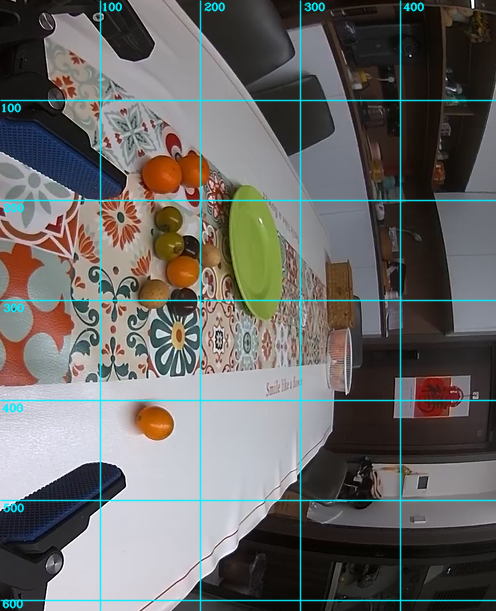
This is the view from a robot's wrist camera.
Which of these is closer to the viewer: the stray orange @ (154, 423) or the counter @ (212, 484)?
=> stray orange
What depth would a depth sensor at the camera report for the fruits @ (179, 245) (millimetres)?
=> 303
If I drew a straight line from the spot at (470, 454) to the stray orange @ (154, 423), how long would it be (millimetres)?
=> 2657
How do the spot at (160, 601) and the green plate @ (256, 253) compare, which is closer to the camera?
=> spot at (160, 601)
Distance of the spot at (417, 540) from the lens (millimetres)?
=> 1376
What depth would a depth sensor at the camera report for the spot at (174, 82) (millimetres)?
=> 352
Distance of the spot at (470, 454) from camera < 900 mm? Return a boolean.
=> False
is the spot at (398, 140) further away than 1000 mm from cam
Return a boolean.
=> True
